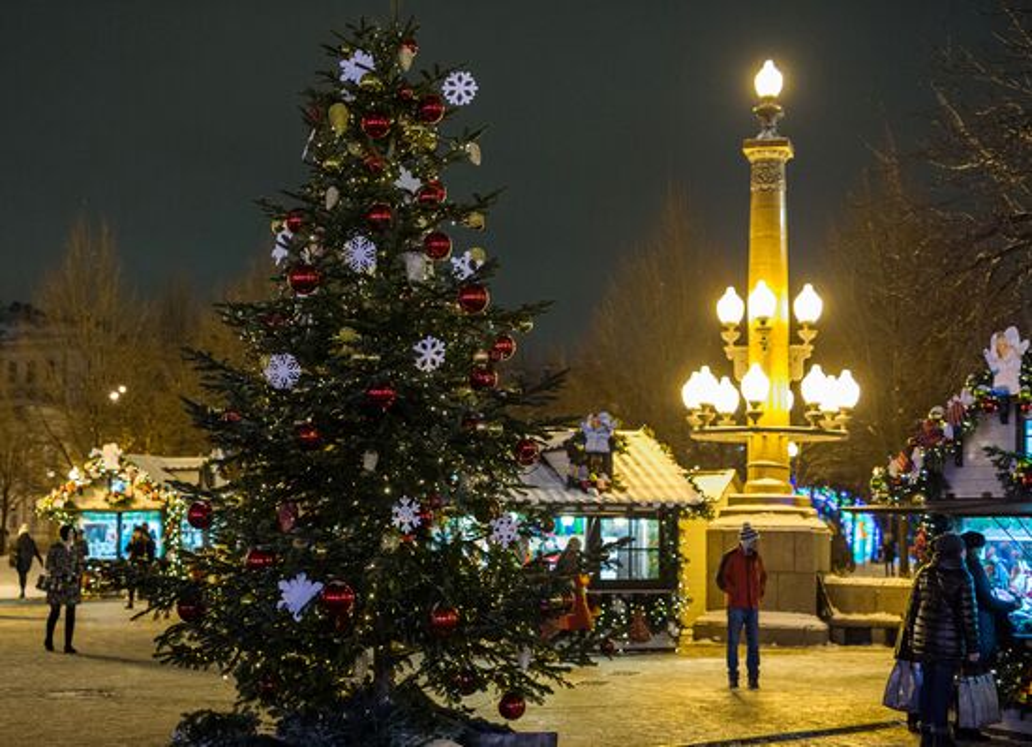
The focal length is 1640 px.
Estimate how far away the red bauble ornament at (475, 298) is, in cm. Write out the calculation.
Edge pixels: (457, 299), (490, 299)
Physical span ≈ 21.6 cm
Span in pixels = 490 - 457 = 33 px
Distance = focal length · physical span / span in pixels = 1640 · 21.6 / 33 = 1073.5 cm
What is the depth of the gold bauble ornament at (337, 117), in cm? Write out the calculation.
Edge pixels: (338, 102), (338, 136)
Physical span ≈ 22.3 cm
Span in pixels = 136 - 102 = 34 px
Distance = focal length · physical span / span in pixels = 1640 · 22.3 / 34 = 1075.6 cm
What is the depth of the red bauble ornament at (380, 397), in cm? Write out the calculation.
Edge pixels: (367, 395), (397, 395)
Physical span ≈ 19.1 cm
Span in pixels = 397 - 367 = 30 px
Distance = focal length · physical span / span in pixels = 1640 · 19.1 / 30 = 1044.1 cm
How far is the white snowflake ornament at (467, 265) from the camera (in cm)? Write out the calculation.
Edge pixels: (450, 261), (484, 261)
Physical span ≈ 23.5 cm
Span in pixels = 484 - 450 = 34 px
Distance = focal length · physical span / span in pixels = 1640 · 23.5 / 34 = 1133.5 cm
